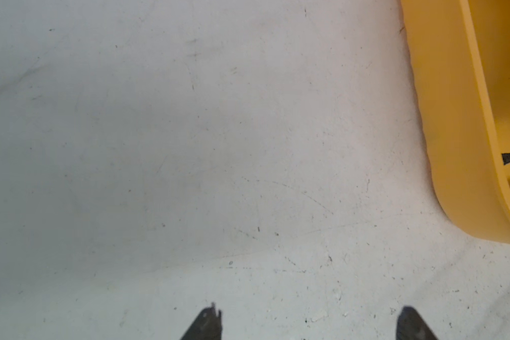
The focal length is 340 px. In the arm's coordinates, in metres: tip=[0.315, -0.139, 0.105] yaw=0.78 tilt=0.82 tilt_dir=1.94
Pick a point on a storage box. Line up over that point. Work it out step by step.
Storage box: pixel (423, 45)
Spot straight below the gripper: (229, 278)
Error right in the picture ≈ 0.112 m
Error up in the picture ≈ 0.130 m
Picture right, in the arm's axes = (cos(yaw), sin(yaw)) = (cos(0.78), sin(0.78)) = (0.711, 0.703)
Picture up, in the arm's axes = (-sin(yaw), cos(yaw)) = (-0.703, 0.711)
Move = error right × picture right + error up × picture up = 0.112 × (0.711, 0.703) + 0.130 × (-0.703, 0.711) = (-0.012, 0.171) m
Goal = tip + move = (0.315, -0.139) + (-0.012, 0.171) = (0.303, 0.032) m
Length of the move = √((-0.012)² + 0.171²) = 0.171 m
Lined up already (within 0.02 m)? 0.171 ≥ 0.02, so no
